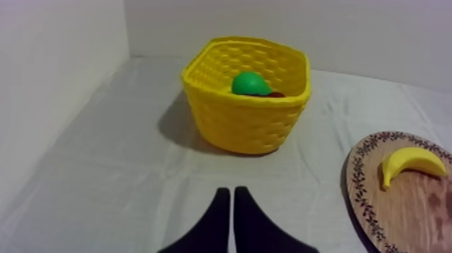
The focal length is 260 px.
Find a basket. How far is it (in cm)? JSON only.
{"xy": [249, 101], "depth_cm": 31.2}
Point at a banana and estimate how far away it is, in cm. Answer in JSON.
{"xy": [410, 163], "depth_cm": 34.1}
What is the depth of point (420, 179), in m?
0.336
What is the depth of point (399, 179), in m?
0.337
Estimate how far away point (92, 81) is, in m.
0.514
